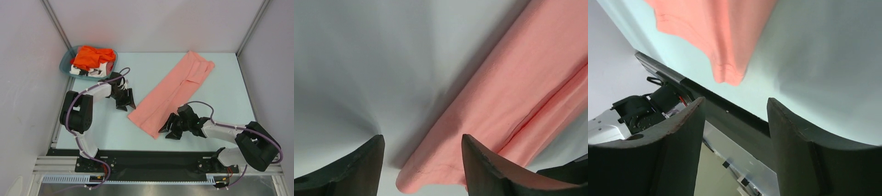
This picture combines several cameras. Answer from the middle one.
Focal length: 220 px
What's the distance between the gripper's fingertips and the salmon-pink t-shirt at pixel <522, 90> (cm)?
Roughly 10.3 centimeters
